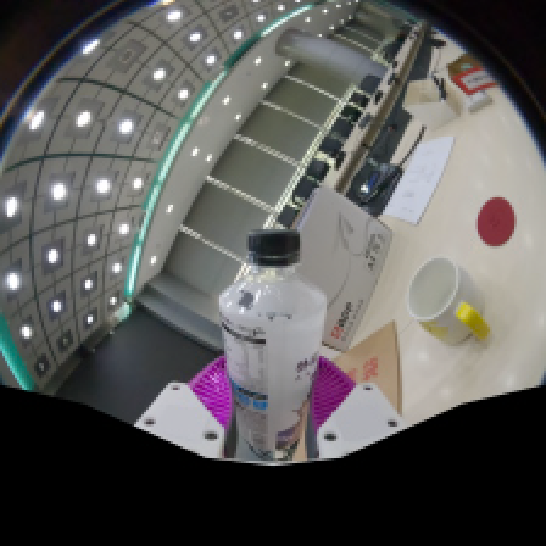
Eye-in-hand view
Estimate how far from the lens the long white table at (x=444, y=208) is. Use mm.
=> I'd estimate 301 mm.
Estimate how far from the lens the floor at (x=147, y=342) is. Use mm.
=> I'd estimate 3578 mm.
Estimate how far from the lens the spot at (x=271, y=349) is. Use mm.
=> I'd estimate 84 mm.
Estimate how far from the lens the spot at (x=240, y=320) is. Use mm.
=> I'd estimate 84 mm.
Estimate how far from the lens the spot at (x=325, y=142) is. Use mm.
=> I'd estimate 4484 mm.
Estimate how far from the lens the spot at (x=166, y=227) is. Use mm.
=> I'd estimate 4164 mm.
